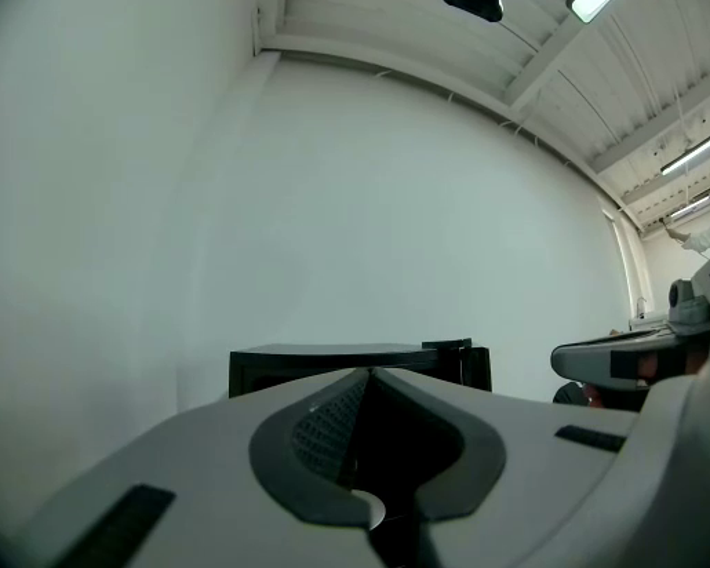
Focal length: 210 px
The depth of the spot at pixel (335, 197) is 810 mm.
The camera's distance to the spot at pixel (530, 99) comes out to 1077 mm.
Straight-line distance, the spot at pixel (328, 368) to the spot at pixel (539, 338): 1202 mm.
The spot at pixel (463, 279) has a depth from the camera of 858 mm.
